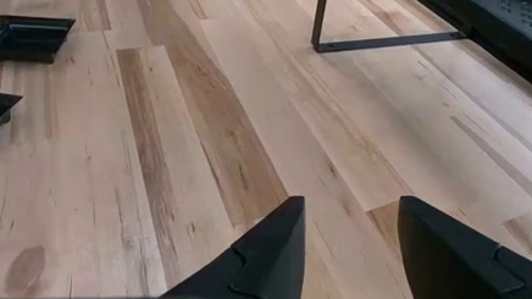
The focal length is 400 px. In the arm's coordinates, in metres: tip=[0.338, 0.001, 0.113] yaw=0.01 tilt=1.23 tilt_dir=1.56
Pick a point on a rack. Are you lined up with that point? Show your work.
Rack: pixel (520, 31)
Spot straight below the gripper: below the picture
Error right in the picture: about 0.086 m
Error up in the picture: about 0.117 m
Picture right, in the arm's axes = (cos(yaw), sin(yaw)) = (cos(0.01), sin(0.01)) = (1.000, 0.010)
Picture up, in the arm's axes = (-sin(yaw), cos(yaw)) = (-0.010, 1.000)
Move = error right * picture right + error up * picture up = 0.086 * (1.000, 0.010) + 0.117 * (-0.010, 1.000) = (0.085, 0.118) m
Goal = tip + move = (0.338, 0.001) + (0.085, 0.118) = (0.423, 0.119) m
Length of the move = sqrt(0.085^2 + 0.118^2) = 0.145 m
Lined up (within 0.02 m)? 0.145 >= 0.02, so no
